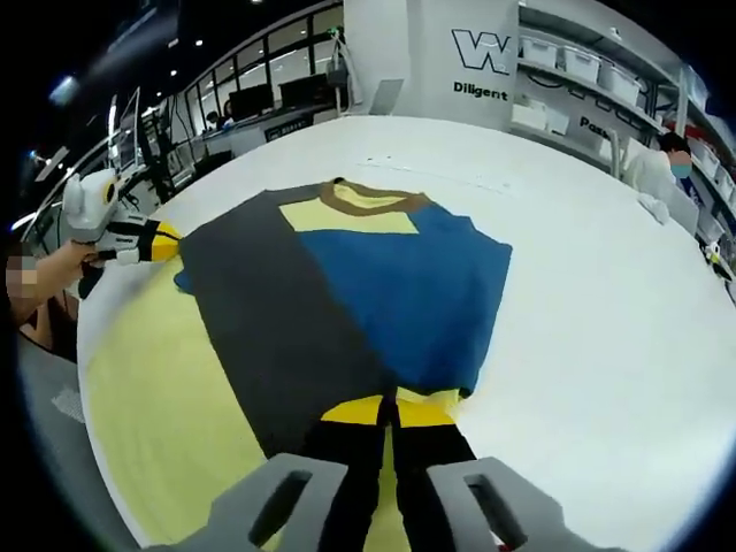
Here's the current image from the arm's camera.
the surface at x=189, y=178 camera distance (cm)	249
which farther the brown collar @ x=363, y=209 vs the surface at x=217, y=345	brown collar @ x=363, y=209
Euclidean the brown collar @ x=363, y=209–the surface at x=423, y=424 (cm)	22
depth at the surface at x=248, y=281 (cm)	18
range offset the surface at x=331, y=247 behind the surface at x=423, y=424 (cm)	12
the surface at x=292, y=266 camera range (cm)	19
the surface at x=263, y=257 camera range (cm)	20
